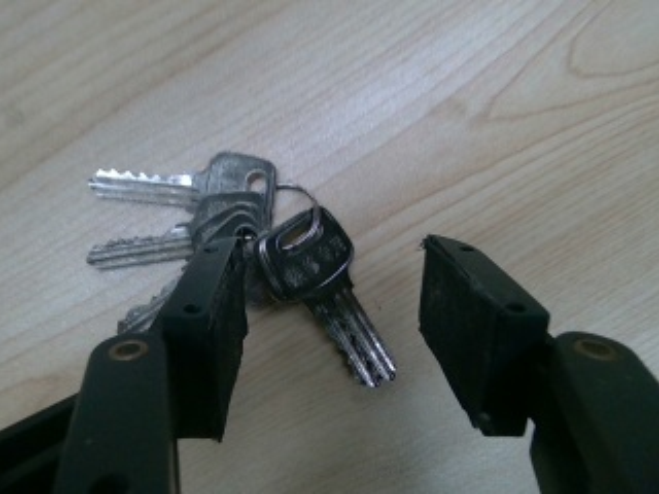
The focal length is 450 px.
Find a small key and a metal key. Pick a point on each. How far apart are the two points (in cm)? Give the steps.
Small key: pixel (237, 171), depth ≈ 12.6 cm
Metal key: pixel (305, 268), depth ≈ 12.0 cm
Gap across the image ≈ 3.3 cm
Depth gap = 12.6 - 12.0 = 0.6 cm
Straight-line distance = √(gap across the image² + depth gap²) = √(3.3² + 0.6²) = 3.4 cm
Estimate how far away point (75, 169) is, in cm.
12.7
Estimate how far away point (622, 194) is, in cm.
12.5
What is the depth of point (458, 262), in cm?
8.4
